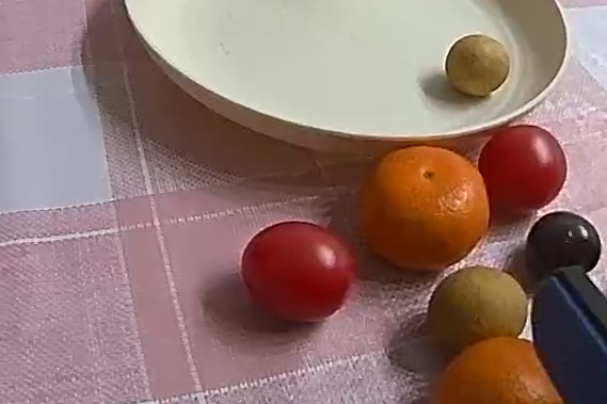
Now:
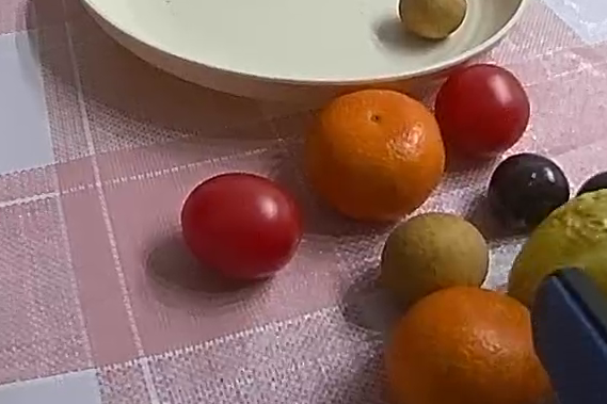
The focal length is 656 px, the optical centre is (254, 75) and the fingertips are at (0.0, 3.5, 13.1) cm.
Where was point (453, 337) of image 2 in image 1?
[498, 384]
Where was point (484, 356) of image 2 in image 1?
[528, 403]
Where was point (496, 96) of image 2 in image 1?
[537, 156]
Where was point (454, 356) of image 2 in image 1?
[499, 402]
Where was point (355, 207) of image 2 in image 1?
[405, 257]
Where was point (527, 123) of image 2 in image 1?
[563, 181]
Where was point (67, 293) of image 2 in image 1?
[127, 328]
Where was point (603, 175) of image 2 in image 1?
out of view
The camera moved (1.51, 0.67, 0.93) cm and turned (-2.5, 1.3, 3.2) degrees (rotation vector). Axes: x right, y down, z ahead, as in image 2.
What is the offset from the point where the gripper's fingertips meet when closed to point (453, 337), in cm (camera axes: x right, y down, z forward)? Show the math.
In image 1: (498, 384)
Lens distortion: too large to triangulate
Depth by eye ≈ 13.1 cm
Right of the camera ≈ 4.4 cm
Down from the camera ≈ 5.8 cm
Offset = (right, down, depth) - fingertips = (4.4, 5.8, 13.1) - (0.0, 3.5, 13.1) = (4.4, 2.3, 0.0) cm
Would the fingertips close on that exact spot? no
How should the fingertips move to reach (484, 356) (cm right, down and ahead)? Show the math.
In image 1: (528, 403)
Lens distortion: too large to triangulate
Depth by eye ≈ 12.7 cm
Right of the camera ≈ 5.0 cm
Down from the camera ≈ 6.1 cm
Offset = (right, down, depth) - fingertips = (5.0, 6.1, 12.7) - (0.0, 3.5, 13.1) = (5.0, 2.6, -0.4) cm
Would the fingertips close on that exact spot? no
